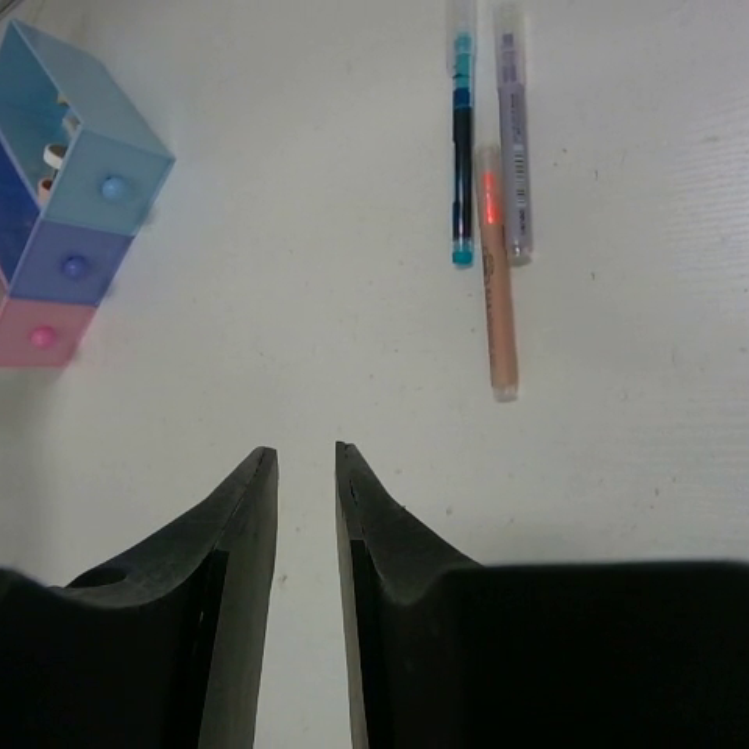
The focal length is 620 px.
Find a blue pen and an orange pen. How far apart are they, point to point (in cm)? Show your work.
Blue pen: at (461, 250), depth ≈ 29.6 cm
Orange pen: at (503, 351), depth ≈ 28.1 cm
Gap in the image plane ≈ 5.2 cm
Depth gap = 29.6 − 28.1 = 1.5 cm
Straight-line distance = √(gap in the image plane² + depth gap²) = √(5.2² + 1.5²) = 5.4 cm
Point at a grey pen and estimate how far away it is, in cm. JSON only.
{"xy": [509, 55], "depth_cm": 28.2}
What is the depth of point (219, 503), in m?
0.105
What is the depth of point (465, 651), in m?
0.031
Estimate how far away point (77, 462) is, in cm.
53.9
